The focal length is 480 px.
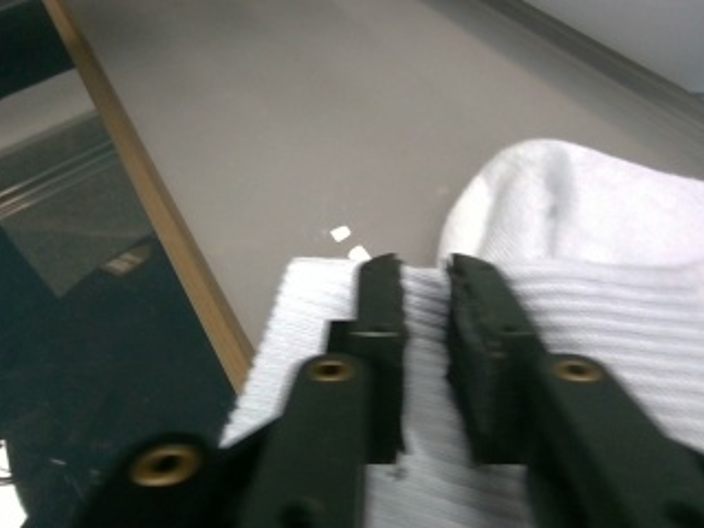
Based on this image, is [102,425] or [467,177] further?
[467,177]

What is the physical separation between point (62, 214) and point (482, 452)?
6.09 inches

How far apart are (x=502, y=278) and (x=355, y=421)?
46 millimetres

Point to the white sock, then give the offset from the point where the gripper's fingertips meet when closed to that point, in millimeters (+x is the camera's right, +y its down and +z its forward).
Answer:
(621, 254), offset (44, -11, -10)

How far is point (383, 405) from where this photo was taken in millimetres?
77

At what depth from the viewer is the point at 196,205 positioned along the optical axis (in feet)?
0.52

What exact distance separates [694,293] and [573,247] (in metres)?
0.03

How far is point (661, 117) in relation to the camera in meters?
0.15

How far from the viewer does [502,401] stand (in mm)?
73

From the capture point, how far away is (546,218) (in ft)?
0.37

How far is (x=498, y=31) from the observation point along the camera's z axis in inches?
7.39

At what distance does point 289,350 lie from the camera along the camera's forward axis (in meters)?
0.10

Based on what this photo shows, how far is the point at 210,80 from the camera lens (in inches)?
7.72

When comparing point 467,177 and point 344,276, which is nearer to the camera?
point 344,276

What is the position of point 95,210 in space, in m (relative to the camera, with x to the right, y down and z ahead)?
(-0.085, -0.018, 0.164)

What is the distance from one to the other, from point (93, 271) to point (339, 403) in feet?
0.38

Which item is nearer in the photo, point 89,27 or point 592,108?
point 592,108

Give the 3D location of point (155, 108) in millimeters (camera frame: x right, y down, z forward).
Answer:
(-76, -60, 190)
